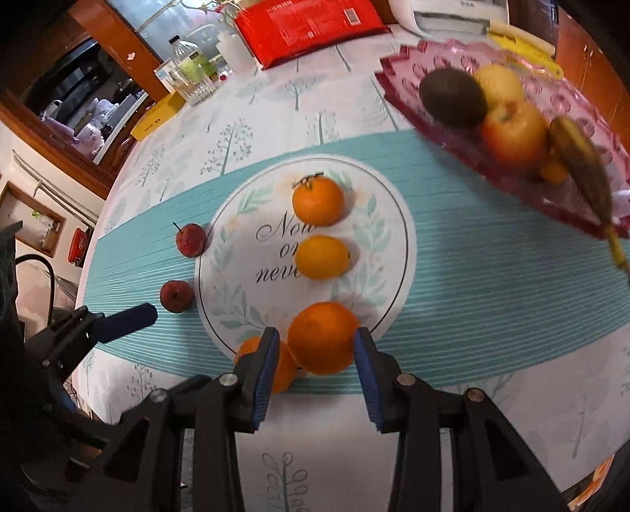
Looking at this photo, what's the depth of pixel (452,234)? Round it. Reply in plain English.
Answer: From the lens, pixel (452,234) is about 0.16 meters away.
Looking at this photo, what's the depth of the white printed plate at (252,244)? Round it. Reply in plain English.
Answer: From the lens, the white printed plate at (252,244) is about 0.21 meters away.
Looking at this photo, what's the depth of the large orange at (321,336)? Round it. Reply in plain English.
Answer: From the lens, the large orange at (321,336) is about 0.12 meters away.
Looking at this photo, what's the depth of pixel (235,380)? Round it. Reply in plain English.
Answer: From the lens, pixel (235,380) is about 0.07 meters away.
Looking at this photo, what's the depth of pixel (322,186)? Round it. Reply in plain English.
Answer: From the lens, pixel (322,186) is about 0.17 meters away.
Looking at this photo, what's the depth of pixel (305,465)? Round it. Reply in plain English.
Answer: From the lens, pixel (305,465) is about 0.13 meters away.
